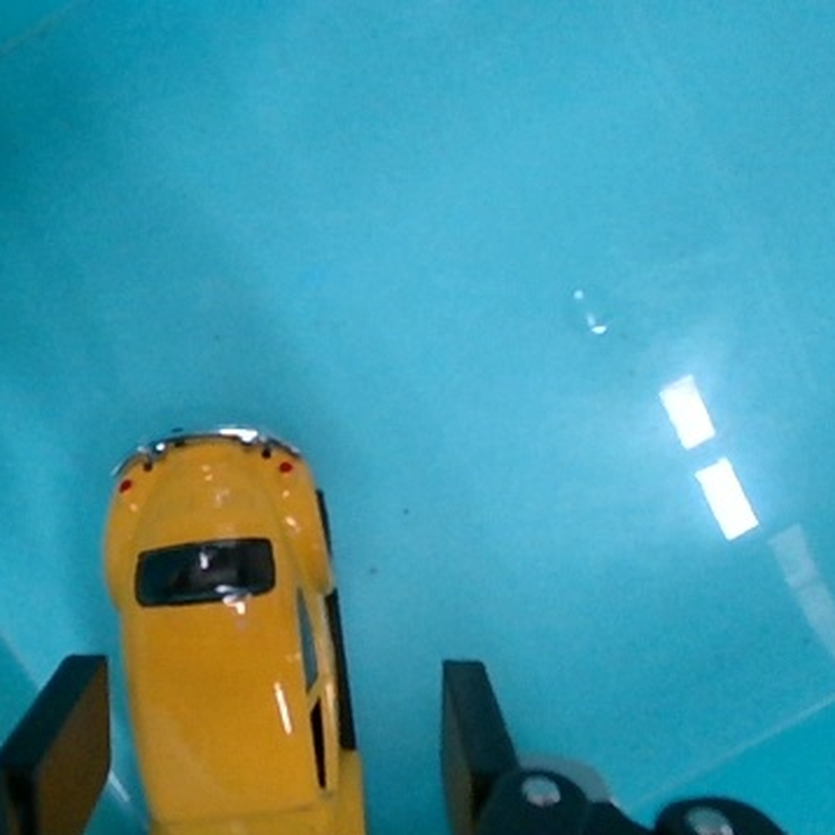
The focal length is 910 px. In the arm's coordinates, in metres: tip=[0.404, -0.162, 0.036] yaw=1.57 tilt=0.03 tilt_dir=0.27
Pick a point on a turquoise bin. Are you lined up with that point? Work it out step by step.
Turquoise bin: pixel (600, 176)
Spot straight below the gripper: (280, 693)
Offset right in the picture ≈ 0.068 m
Offset up in the picture ≈ 0.097 m
Picture right, in the arm's axes = (cos(yaw), sin(yaw)) = (cos(1.57), sin(1.57)) = (0.001, 1.000)
Picture up, in the arm's axes = (-sin(yaw), cos(yaw)) = (-1.000, 0.001)
Move = offset right × picture right + offset up × picture up = 0.068 × (0.001, 1.000) + 0.097 × (-1.000, 0.001) = (-0.097, 0.068) m
Goal = tip + move = (0.404, -0.162) + (-0.097, 0.068) = (0.307, -0.094) m
Distance to move = √((-0.097)² + 0.068²) = 0.118 m
Lined up (within 0.02 m)? 0.118 ≥ 0.02, so no
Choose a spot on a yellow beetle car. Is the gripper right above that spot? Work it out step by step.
Yellow beetle car: pixel (218, 523)
Spot straight below the gripper: (280, 693)
Offset right in the picture ≈ -0.011 m
Offset up in the picture ≈ 0.032 m
Picture right, in the arm's axes = (cos(yaw), sin(yaw)) = (cos(1.57), sin(1.57)) = (0.001, 1.000)
Picture up, in the arm's axes = (-sin(yaw), cos(yaw)) = (-1.000, 0.001)
Move = offset right × picture right + offset up × picture up = -0.011 × (0.001, 1.000) + 0.032 × (-1.000, 0.001) = (-0.032, -0.011) m
Goal = tip + move = (0.404, -0.162) + (-0.032, -0.011) = (0.372, -0.173) m
Distance to move = √((-0.032)² + (-0.011)²) = 0.034 m
Lined up (within 0.02 m)? 0.034 ≥ 0.02, so no
